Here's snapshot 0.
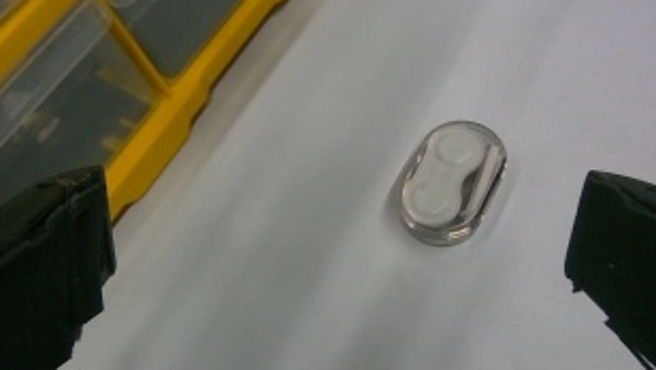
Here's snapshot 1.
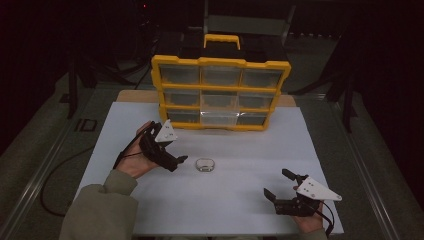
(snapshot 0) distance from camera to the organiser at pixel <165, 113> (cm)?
approximately 26.3cm
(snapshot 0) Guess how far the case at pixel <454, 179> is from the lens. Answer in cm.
approximately 22.7cm
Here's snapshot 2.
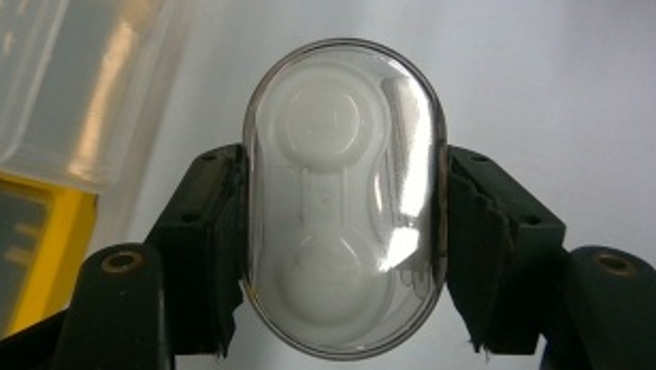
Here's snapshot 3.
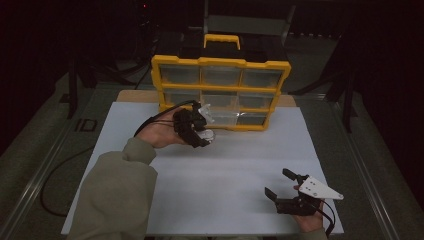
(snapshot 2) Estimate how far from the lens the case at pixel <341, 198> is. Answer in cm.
approximately 8.2cm
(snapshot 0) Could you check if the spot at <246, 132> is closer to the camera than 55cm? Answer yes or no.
yes
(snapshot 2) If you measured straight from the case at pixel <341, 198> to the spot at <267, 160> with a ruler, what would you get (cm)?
approximately 1.5cm
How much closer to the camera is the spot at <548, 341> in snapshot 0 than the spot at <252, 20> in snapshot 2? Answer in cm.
7.4cm
